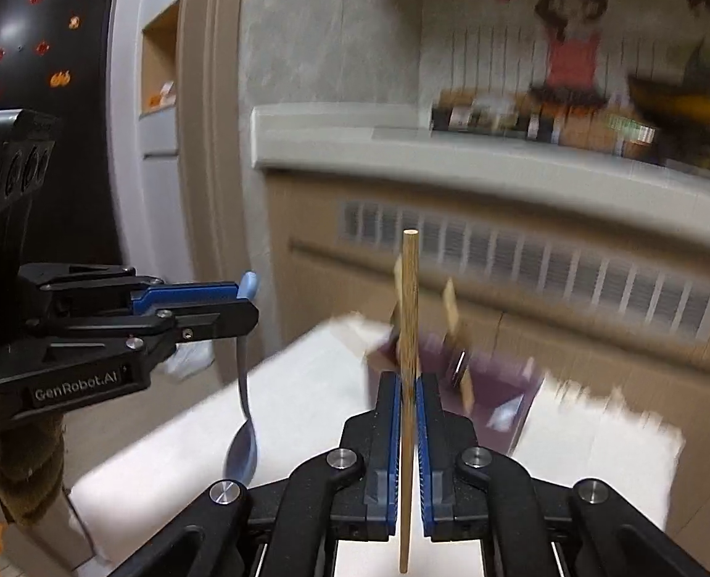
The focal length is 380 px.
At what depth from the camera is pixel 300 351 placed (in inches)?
23.88

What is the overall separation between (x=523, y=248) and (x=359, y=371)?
0.950 ft

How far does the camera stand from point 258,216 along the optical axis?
747 mm

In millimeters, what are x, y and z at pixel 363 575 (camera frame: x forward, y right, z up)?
(276, -2, -262)

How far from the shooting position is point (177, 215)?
147.0 cm

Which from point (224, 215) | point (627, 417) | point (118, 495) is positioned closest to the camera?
point (118, 495)

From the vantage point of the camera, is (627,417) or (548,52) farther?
(548,52)

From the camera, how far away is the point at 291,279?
784 millimetres

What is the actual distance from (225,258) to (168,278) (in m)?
1.31

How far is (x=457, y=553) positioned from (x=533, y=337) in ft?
1.00

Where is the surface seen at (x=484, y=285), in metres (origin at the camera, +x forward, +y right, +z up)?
(0.497, 0.176, 0.004)

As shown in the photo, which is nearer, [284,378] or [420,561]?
[420,561]

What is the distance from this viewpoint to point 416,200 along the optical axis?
1.717 feet

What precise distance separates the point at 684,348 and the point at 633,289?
0.11 meters

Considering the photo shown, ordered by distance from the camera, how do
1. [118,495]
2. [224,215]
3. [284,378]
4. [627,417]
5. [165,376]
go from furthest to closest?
[165,376] → [224,215] → [284,378] → [627,417] → [118,495]

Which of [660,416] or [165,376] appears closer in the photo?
[660,416]

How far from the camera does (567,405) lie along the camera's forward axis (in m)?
0.44

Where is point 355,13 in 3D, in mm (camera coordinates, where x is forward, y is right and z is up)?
(740, -24, 655)

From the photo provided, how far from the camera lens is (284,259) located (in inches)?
30.61

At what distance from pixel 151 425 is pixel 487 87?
1.50m

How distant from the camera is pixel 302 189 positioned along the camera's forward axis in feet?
2.20

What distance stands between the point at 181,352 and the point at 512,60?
4.764 ft

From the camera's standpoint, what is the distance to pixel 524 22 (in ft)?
2.44
